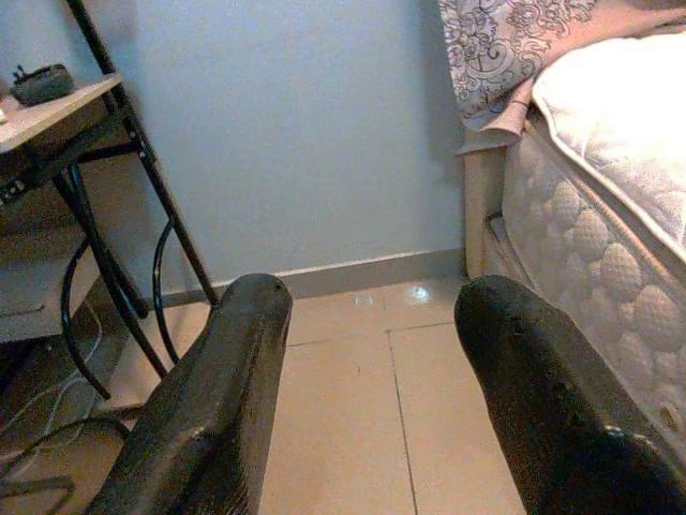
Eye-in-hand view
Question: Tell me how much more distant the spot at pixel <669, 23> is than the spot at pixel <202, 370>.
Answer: Roughly 0.620 m.

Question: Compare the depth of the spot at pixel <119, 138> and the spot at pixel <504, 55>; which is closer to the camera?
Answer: Closer: the spot at pixel <504, 55>

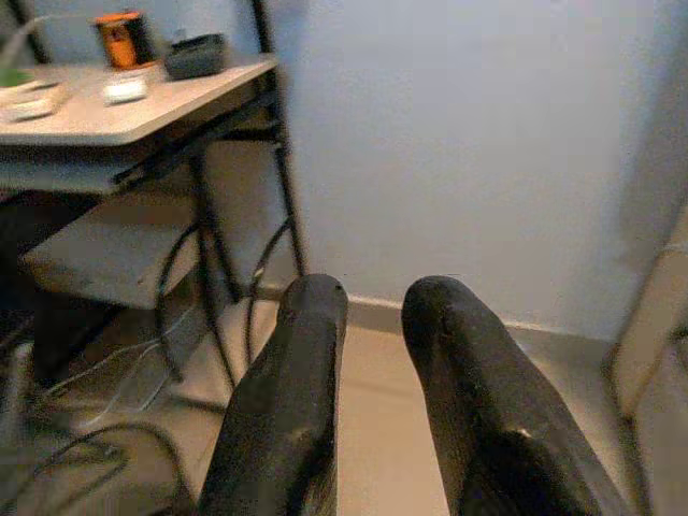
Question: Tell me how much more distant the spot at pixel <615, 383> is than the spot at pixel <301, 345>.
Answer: Roughly 0.822 m.

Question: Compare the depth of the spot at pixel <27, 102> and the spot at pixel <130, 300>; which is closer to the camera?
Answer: Closer: the spot at pixel <27, 102>

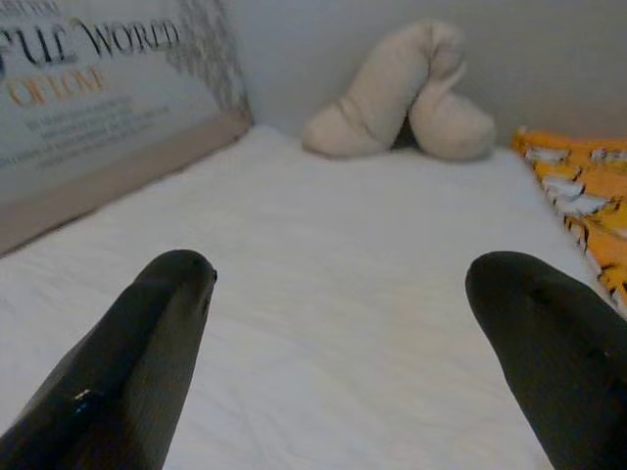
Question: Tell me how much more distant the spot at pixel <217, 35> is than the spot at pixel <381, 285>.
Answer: Roughly 0.565 m.

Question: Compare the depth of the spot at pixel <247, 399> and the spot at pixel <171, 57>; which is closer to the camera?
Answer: Closer: the spot at pixel <247, 399>

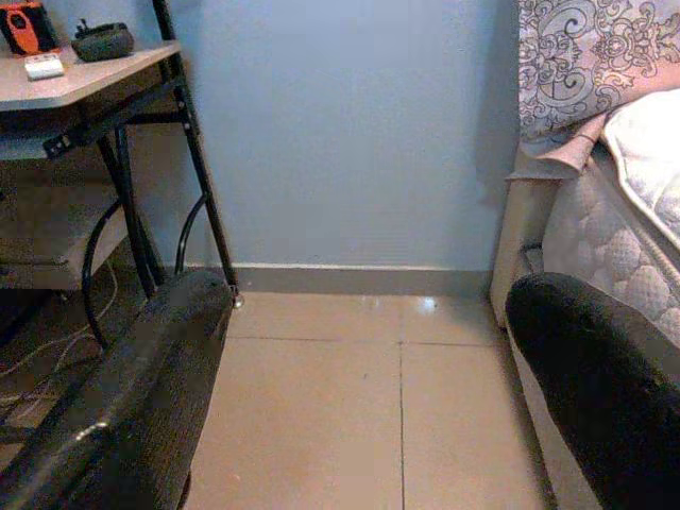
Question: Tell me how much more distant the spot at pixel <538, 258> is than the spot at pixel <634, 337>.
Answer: Roughly 0.760 m.

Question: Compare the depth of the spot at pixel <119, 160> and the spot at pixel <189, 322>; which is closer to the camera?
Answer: Closer: the spot at pixel <189, 322>

